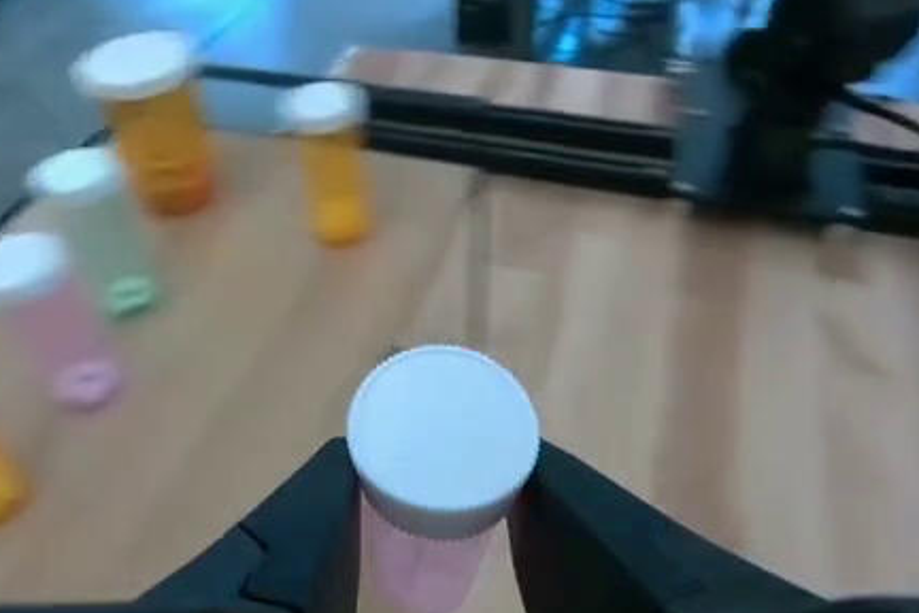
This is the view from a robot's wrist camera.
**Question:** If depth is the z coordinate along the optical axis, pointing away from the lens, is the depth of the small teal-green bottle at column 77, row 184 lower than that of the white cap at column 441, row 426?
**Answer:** no

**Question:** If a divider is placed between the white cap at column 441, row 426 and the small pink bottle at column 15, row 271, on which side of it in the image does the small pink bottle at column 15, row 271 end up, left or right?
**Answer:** left

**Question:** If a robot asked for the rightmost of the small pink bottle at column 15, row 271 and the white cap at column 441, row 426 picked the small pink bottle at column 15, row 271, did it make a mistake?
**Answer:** yes

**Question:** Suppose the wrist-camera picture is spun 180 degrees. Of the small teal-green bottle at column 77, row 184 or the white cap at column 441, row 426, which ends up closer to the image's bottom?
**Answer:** the small teal-green bottle

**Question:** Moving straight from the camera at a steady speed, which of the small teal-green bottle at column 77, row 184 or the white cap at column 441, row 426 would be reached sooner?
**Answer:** the white cap

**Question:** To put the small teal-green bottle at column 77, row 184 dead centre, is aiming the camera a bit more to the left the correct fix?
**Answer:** yes

